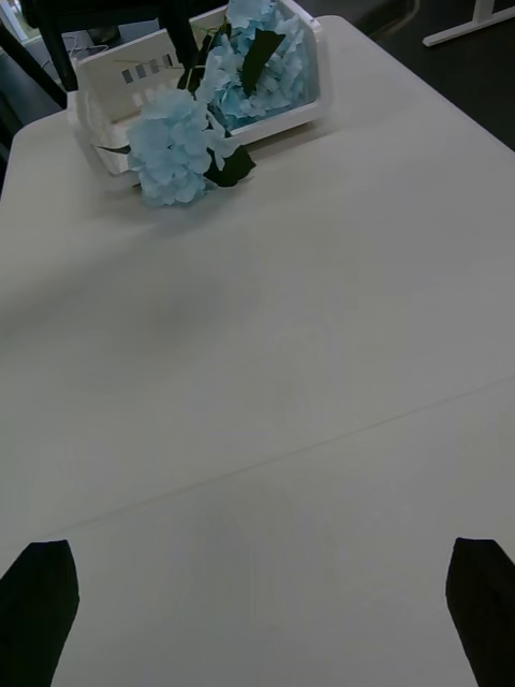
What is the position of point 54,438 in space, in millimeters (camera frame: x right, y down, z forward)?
(-200, 94, 423)

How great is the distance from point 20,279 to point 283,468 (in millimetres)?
464

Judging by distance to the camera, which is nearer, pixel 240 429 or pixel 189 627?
pixel 189 627

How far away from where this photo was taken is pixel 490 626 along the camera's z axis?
78mm

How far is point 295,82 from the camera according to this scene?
24.99 inches

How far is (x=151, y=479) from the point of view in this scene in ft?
1.230

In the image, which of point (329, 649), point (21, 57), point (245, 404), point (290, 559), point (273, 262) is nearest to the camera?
point (329, 649)

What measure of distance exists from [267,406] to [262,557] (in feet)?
0.418

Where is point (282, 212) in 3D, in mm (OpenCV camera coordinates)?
(40, -172, 545)

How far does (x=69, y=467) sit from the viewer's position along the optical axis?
15.79 inches

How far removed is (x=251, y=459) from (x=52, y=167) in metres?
0.684

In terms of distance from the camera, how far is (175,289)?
50.8 centimetres

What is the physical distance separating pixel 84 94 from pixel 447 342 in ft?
2.177

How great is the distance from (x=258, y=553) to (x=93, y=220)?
526 millimetres

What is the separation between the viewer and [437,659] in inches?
10.37

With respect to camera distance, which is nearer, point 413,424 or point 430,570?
point 430,570

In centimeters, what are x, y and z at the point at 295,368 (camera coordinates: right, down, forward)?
(4.2, 2.3, 40.8)

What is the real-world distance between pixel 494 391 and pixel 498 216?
0.729 ft

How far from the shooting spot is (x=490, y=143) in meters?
0.533

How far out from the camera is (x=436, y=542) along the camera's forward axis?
29.9cm

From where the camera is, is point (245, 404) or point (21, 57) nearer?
point (245, 404)

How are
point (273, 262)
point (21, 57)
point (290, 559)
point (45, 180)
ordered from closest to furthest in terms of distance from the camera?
point (290, 559) → point (273, 262) → point (45, 180) → point (21, 57)

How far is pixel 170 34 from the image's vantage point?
348mm
